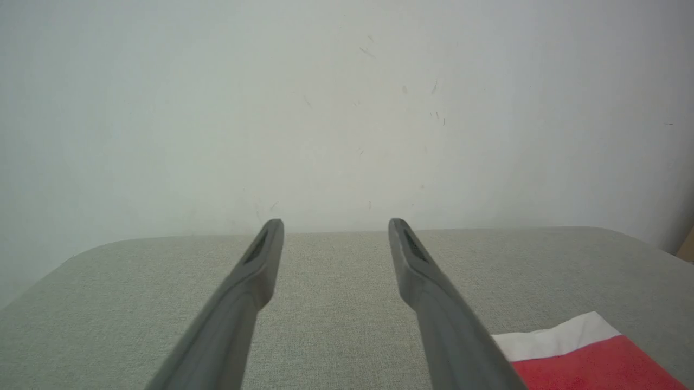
Q1. Which is nearer in depth, the spot at [322, 280] or the spot at [268, 259]? Use a full sentence.
A1. Looking at the spot at [322, 280] and the spot at [268, 259], what sits nearer the lens is the spot at [268, 259].

Q2. What's the depth of the spot at [470, 123] in this frame? I need it in inches. Use a full sentence.
A2. In this image, the depth of the spot at [470, 123] is roughly 23.5 in.

Q3. Roughly how far is the spot at [50, 122] from the spot at [322, 280] in the actual scene? I need it in inches. Use a full sentence.
A3. distance from the spot at [50, 122] to the spot at [322, 280] is roughly 24.4 in

Q4. Work out how far the spot at [595, 279] is from the camera's viewpoint. I need it in inches. Use a full sentence.
A4. The depth of the spot at [595, 279] is 13.8 in.

